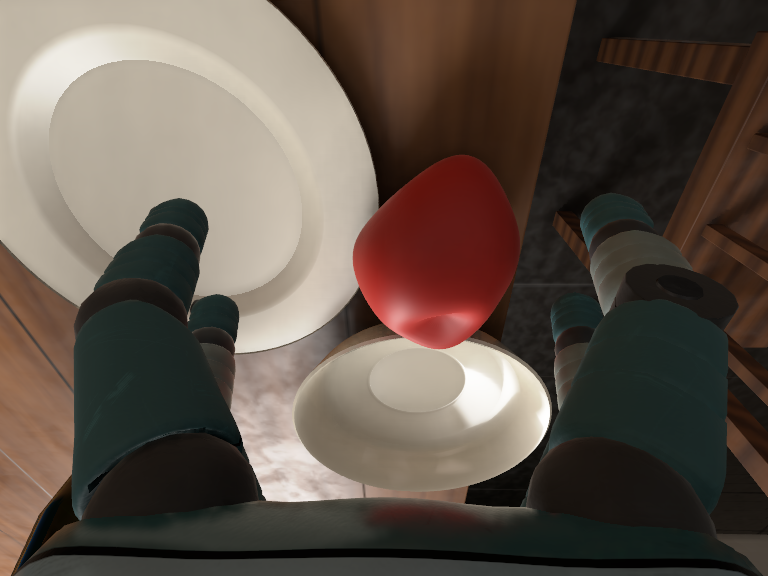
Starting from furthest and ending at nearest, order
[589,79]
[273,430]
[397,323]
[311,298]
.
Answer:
[589,79]
[273,430]
[311,298]
[397,323]

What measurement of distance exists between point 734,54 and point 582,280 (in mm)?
787

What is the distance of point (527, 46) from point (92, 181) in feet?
0.826

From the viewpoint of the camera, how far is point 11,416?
1.199 ft

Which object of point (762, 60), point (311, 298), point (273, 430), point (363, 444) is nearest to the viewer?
point (311, 298)

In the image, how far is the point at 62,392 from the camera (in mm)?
342

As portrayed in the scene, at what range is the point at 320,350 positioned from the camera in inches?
11.94

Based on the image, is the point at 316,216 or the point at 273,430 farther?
the point at 273,430

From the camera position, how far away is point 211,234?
23.8 centimetres

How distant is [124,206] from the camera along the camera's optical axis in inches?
9.00

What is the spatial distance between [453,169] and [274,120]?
0.098 m

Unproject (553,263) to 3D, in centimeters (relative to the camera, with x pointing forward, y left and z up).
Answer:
(118.8, -54.2, 7.8)

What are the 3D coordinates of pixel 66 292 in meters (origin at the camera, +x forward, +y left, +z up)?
(0.255, 0.218, -0.003)

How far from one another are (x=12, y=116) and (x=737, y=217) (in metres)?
0.809

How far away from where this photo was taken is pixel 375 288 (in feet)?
0.536

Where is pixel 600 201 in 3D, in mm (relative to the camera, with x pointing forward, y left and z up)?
(108, -63, 25)

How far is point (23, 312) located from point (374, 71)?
31.8 centimetres

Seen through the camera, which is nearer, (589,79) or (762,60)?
(762,60)

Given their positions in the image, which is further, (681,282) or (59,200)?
(59,200)

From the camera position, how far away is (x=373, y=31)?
0.179 m

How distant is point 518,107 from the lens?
0.196 metres

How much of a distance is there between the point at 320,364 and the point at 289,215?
97 mm

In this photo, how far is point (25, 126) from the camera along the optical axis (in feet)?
0.647
